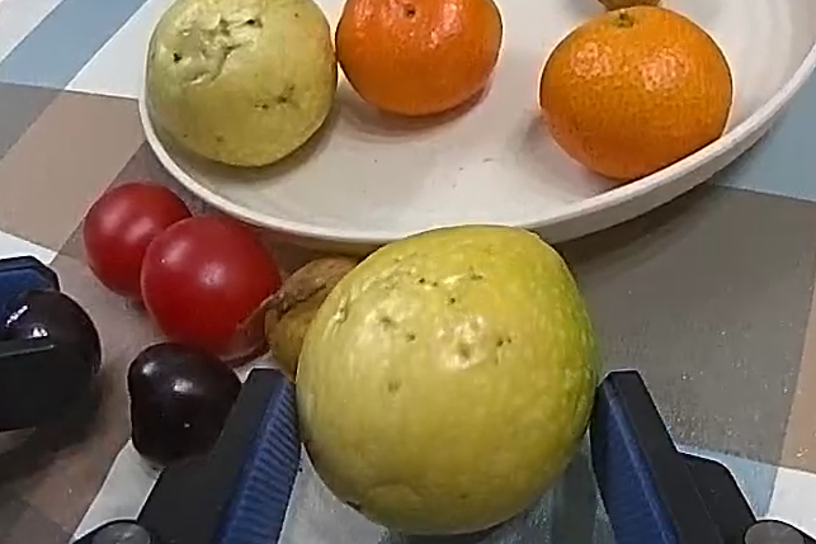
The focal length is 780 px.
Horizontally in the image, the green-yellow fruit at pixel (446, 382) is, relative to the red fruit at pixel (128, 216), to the right.
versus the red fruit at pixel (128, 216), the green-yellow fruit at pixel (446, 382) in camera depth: closer
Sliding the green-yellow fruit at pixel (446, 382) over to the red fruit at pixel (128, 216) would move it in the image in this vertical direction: up.
